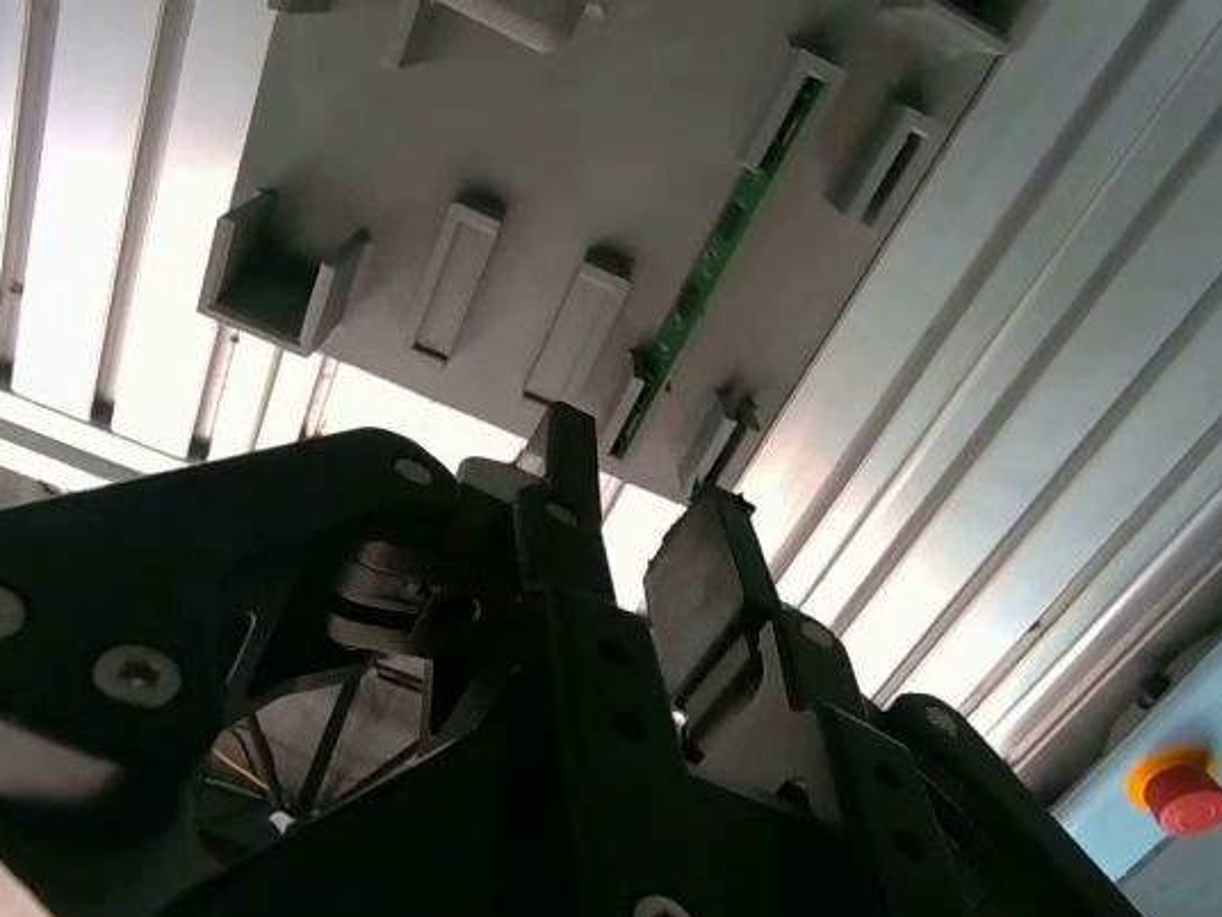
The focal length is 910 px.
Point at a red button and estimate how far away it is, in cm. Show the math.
Pixel: (1188, 804)
Opposite edges: (1167, 767), (1207, 830)
Size in pixels = sqrt((1207 - 1167)^2 + (830 - 767)^2) = 75 px
True size ≈ 3.1 cm
Depth = focal length * true size / size in pixels = 910 * 3.1 / 75 = 37.6 cm
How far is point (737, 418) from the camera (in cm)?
32.6
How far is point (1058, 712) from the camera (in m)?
0.422
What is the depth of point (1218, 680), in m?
0.358
